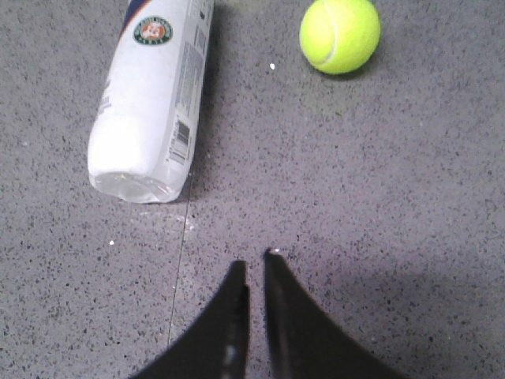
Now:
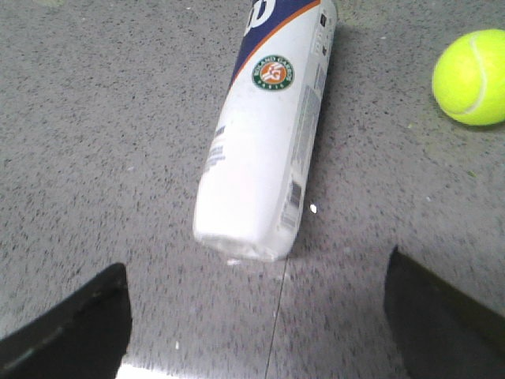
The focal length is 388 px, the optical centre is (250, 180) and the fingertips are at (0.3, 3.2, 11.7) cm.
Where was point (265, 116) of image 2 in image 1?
[147, 66]
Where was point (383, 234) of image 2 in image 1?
[271, 170]
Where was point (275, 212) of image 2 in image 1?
[162, 145]
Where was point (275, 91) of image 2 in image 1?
[155, 45]
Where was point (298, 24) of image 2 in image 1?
out of view
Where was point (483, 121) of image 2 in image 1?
[343, 69]
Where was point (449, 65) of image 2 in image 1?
[309, 21]
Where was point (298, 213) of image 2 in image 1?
[188, 150]
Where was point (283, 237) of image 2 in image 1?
[174, 169]
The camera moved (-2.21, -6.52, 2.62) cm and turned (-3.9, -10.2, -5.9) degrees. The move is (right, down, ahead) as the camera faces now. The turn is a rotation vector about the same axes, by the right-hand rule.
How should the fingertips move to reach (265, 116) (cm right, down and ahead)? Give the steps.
Same point in image 1: (147, 66)
Lens distortion: small
Without the rotation = (147, 66) rotated by (3.9, 10.2, 5.9) degrees = (230, 34)
Disparity in y = 34 - 116 = -82 px
Pixels from centre = 34 - 180 = -146 px
Depth = (focal length * move down - pixels from centre * move ahead) / disparity = (388 * (-6.52) - (-146) * 2.62) / (-82) = (-2529.76 - (-382.52)) / (-82) = -2147.24 / (-82) = 26.2 cm
Right of the camera = (x - centre x) * depth / focal length = (265 - 250) * 26.2 / 388 = 1.0 cm
Down from the camera = (y - centre y) * depth / focal length = (116 - 180) * 26.2 / 388 = -4.3 cm
Offset = (right, down, depth) - fingertips = (1.0, -4.3, 26.2) - (0.3, 3.2, 11.7) = (0.7, -7.5, 14.5) cm
Is that point where the fingertips would close? no
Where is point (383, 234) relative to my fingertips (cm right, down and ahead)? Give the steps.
Same point in image 1: (271, 170)
Lens distortion: small
Without the rotation = (271, 170) rotated by (3.9, 10.2, 5.9) degrees = (344, 149)
Disparity in y = 149 - 234 = -85 px
Pixels from centre = 149 - 180 = -31 px
Depth = (focal length * move down - pixels from centre * move ahead) / disparity = (388 * (-6.52) - (-31) * 2.62) / (-85) = (-2529.76 - (-81.22)) / (-85) = -2448.54 / (-85) = 28.8 cm
Right of the camera = (x - centre x) * depth / focal length = (383 - 250) * 28.8 / 388 = 9.9 cm
Down from the camera = (y - centre y) * depth / focal length = (234 - 180) * 28.8 / 388 = 4.0 cm
Offset = (right, down, depth) - fingertips = (9.9, 4.0, 28.8) - (0.3, 3.2, 11.7) = (9.6, 0.8, 17.1) cm
Is that point where the fingertips would close? no
